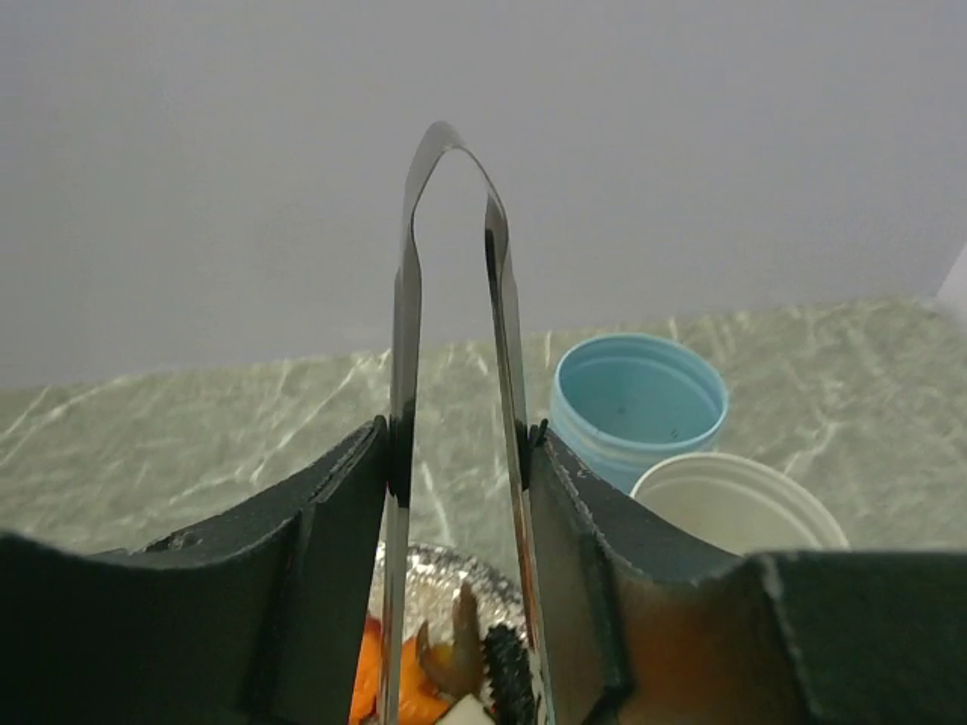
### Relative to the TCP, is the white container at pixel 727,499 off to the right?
yes

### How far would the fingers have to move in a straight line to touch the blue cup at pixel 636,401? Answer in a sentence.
The separation between the fingertips and the blue cup at pixel 636,401 measures 30.4 cm.

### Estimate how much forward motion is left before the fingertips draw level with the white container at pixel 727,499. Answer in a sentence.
Moving straight along its axis, the tool tip reaches the level of the white container at pixel 727,499 after 7.4 cm.

